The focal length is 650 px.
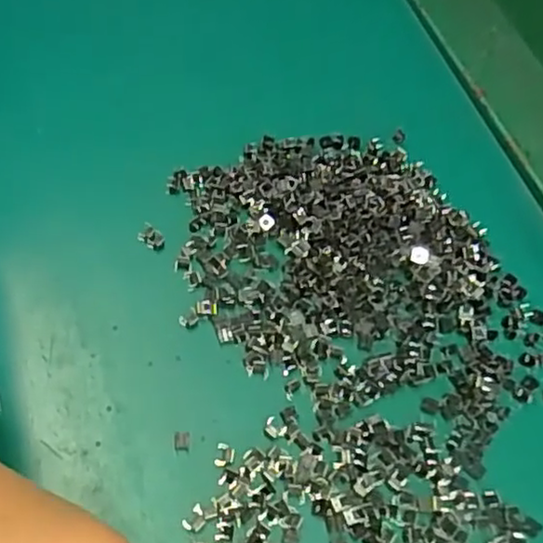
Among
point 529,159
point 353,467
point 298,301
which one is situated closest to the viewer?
point 353,467

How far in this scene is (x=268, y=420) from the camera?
28.7 cm

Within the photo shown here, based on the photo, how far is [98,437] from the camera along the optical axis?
270 mm

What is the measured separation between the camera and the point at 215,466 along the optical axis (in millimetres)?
274

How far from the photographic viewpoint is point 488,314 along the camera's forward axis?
336 millimetres

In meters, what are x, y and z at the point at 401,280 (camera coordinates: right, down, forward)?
(0.060, 0.004, 0.331)

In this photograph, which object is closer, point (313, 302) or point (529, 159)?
point (313, 302)

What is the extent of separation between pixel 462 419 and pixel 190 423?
12.0cm

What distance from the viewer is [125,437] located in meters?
0.27

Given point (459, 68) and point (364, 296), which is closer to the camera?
point (364, 296)

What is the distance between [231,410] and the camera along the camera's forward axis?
0.29 m

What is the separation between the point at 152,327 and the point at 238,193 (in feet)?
0.27

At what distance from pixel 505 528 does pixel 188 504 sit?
0.424ft

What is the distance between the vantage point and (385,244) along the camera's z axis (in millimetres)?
336

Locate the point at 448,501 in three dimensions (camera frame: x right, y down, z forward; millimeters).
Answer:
(70, 94, 289)

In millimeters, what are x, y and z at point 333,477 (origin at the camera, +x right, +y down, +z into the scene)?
(23, 85, 282)

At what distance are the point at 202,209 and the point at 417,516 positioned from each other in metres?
0.17

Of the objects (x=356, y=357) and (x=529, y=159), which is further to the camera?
(x=529, y=159)

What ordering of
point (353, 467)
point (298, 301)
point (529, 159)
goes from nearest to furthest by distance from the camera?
1. point (353, 467)
2. point (298, 301)
3. point (529, 159)

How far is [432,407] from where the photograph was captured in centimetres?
30.9

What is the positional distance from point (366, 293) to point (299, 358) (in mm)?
48

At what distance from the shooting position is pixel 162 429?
10.89 inches
